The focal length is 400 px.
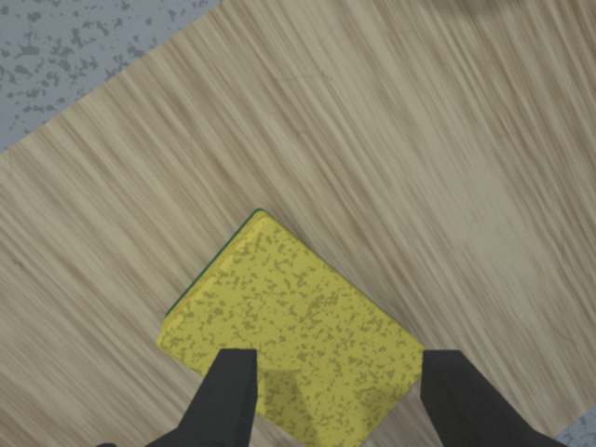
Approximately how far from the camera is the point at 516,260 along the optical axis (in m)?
0.18

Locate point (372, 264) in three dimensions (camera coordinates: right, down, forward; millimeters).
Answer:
(32, 17, 169)

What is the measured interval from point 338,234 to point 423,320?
5.8cm

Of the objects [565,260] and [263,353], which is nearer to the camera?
[263,353]

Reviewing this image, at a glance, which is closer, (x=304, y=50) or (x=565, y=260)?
(x=304, y=50)

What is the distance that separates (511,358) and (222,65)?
0.18 meters

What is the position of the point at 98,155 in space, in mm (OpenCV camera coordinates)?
(-71, -24, 141)

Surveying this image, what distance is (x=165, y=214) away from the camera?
14.9 cm

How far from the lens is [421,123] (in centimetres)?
16.2

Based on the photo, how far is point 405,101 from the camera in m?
0.16

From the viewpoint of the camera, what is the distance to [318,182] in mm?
158

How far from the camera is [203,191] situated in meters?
0.15

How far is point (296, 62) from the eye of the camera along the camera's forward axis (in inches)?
5.84

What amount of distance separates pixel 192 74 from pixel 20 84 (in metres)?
0.06

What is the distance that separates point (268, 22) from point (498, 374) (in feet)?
0.62

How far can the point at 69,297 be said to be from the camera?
0.487ft

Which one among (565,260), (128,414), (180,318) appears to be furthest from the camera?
(565,260)

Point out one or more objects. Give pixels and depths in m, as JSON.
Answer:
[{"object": "sponge", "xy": [296, 335], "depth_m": 0.141}]
